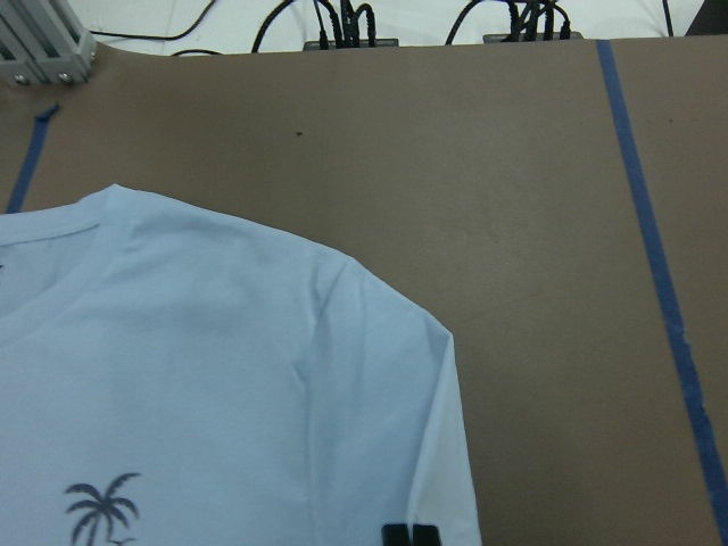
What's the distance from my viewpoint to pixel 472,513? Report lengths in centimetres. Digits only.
20.9
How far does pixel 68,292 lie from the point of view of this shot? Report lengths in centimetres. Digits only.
31.4
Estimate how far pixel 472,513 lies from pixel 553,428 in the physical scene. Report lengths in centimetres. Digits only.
8.0
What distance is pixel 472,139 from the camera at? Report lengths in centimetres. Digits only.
35.0
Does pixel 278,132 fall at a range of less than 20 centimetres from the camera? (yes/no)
no
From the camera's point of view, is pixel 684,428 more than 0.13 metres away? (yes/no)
yes
